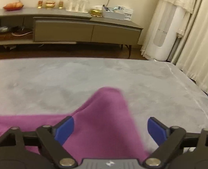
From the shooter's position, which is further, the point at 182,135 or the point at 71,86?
the point at 71,86

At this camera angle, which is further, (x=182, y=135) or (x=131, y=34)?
(x=131, y=34)

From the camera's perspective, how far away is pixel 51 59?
0.475m

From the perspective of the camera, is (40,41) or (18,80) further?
(40,41)

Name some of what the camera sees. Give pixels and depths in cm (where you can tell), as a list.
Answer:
- red dish (13, 6): 110.3 cm
- long low cabinet (63, 30): 124.5 cm
- grey table (31, 78): 37.3 cm
- purple cloth (101, 115)

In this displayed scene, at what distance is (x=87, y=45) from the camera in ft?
5.445

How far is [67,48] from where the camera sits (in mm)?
1499

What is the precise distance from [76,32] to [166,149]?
1.382m

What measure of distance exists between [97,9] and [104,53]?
52.5 centimetres

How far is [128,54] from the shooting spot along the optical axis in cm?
176.3

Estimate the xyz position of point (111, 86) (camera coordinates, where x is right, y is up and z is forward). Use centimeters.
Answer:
(2.2, -0.5, 42.5)

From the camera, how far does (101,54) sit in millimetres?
1568

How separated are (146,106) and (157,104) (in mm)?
43

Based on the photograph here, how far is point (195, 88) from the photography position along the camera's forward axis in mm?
554

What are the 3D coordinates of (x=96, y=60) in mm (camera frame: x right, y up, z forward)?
(-27, 90, 536)

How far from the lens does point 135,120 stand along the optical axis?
0.333 metres

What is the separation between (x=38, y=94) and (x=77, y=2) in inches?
52.25

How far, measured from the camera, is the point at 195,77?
5.103 ft
